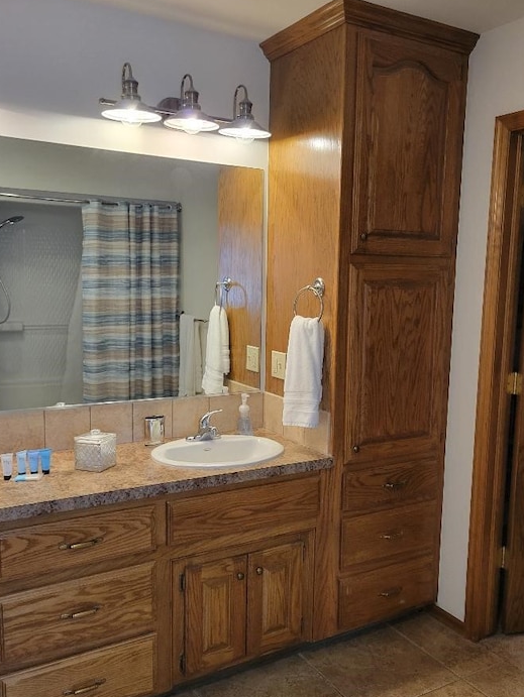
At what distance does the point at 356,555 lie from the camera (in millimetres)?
2548

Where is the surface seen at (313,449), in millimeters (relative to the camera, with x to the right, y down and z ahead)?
(197, 386, 2514)

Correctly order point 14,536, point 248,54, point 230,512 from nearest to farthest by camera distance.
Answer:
point 14,536
point 230,512
point 248,54

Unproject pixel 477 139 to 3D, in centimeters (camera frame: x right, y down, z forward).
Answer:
(83, -80, 255)

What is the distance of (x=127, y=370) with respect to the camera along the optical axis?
2.52 m

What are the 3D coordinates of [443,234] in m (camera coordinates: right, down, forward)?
(0.71, -0.45, 2.59)

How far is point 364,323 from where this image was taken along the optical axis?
2.44 metres

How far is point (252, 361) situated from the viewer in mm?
2785

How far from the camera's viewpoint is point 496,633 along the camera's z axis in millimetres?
2667

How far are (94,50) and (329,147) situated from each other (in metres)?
0.89

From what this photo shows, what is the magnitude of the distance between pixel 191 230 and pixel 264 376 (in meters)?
0.67

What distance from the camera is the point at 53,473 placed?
7.06ft

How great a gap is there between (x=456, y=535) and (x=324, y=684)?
81 centimetres

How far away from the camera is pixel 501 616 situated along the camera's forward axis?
2.68 meters

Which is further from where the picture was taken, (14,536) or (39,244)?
(39,244)

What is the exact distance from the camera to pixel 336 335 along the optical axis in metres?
2.39

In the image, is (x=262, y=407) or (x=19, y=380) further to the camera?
(x=262, y=407)

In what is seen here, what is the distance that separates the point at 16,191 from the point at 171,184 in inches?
22.2

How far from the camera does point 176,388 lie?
2.61 m

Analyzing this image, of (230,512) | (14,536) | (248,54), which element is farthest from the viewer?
(248,54)

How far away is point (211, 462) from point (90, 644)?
0.75 m

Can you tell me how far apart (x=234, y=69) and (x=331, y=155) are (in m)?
0.58

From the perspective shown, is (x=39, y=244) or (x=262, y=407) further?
(x=262, y=407)
